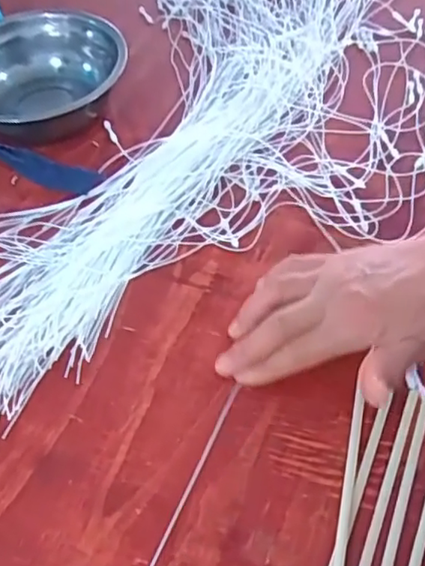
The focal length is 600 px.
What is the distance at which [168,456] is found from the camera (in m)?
0.36

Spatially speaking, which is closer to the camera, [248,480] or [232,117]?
[248,480]

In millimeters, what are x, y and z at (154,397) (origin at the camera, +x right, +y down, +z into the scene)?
(-38, 76, 390)

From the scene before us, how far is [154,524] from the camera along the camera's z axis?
335 millimetres

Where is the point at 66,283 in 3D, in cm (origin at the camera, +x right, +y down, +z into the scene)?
(-10.7, 0.1, 43.6)

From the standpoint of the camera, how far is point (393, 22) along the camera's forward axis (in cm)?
63.6

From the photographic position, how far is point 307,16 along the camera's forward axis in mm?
639

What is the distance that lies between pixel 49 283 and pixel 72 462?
0.453ft

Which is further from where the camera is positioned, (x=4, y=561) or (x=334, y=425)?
(x=334, y=425)

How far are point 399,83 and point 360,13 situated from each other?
0.11 meters

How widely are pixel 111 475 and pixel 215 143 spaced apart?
0.945 feet

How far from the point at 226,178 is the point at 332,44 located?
21.0cm

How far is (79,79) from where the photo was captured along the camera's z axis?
0.61 metres

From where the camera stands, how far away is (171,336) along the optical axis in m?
0.42

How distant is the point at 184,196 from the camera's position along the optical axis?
48.6 centimetres

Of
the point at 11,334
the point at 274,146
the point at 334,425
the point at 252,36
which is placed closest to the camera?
the point at 334,425

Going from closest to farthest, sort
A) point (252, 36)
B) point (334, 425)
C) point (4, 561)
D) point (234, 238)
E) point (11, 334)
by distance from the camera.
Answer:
point (4, 561), point (334, 425), point (11, 334), point (234, 238), point (252, 36)

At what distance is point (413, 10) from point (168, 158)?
325mm

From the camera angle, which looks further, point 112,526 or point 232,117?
point 232,117

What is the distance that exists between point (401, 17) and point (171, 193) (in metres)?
0.33

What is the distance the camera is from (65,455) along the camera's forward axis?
36.5cm

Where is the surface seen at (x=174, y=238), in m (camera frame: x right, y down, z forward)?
(-0.030, -0.034, 0.467)

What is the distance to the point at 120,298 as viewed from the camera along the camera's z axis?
43.6 centimetres
